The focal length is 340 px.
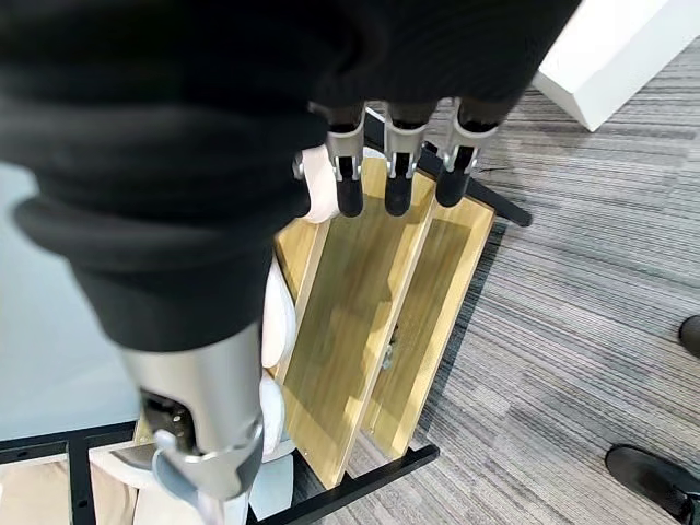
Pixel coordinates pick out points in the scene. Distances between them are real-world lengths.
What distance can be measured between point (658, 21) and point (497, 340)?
0.539 meters

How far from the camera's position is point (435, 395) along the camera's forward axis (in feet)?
2.533

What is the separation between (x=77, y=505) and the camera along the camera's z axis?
431 millimetres

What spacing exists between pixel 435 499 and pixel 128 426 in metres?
0.632

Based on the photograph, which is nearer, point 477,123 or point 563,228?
point 477,123

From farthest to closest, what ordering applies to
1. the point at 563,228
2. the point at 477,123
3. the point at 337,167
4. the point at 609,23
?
the point at 563,228, the point at 609,23, the point at 337,167, the point at 477,123

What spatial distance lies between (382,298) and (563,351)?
0.343m

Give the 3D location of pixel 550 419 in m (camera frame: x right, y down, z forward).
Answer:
(0.378, 0.248, 0.606)

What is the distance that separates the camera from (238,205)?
0.168 feet

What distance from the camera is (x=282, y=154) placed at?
53 millimetres

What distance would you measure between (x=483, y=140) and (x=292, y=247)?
1.013 ft

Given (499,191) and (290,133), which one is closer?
(290,133)

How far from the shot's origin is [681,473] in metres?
0.460

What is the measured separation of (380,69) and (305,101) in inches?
0.69

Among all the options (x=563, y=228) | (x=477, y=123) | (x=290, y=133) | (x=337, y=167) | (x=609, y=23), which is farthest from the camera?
(x=563, y=228)

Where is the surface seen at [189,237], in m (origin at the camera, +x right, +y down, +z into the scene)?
(-0.020, -0.006, 0.048)

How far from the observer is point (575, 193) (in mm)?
612

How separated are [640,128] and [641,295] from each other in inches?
10.62

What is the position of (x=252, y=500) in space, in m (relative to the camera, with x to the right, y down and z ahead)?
(-0.185, 0.495, 0.768)

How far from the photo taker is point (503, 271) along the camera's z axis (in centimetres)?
69.1

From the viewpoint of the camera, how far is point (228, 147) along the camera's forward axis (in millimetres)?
46

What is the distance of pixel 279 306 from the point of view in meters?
0.378
